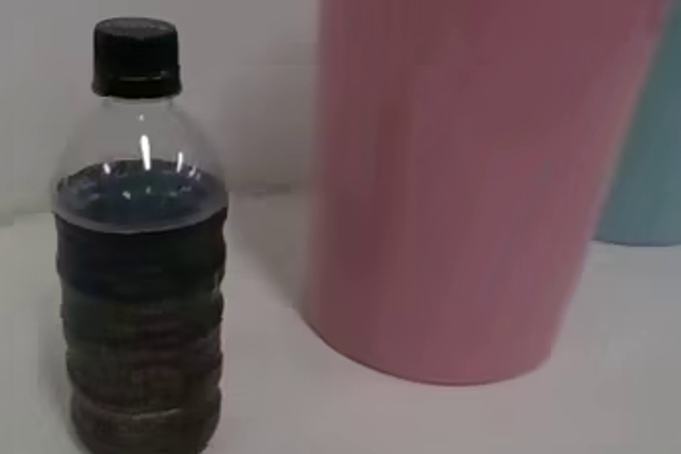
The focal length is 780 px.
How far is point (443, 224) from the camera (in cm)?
35.9
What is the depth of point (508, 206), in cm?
34.8
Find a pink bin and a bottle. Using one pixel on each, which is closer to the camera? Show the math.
Pink bin: pixel (490, 123), depth ≈ 32.8 cm
Bottle: pixel (143, 261), depth ≈ 28.5 cm
Depths: 28.5 < 32.8
Closer to the camera: bottle
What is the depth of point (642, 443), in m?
0.361
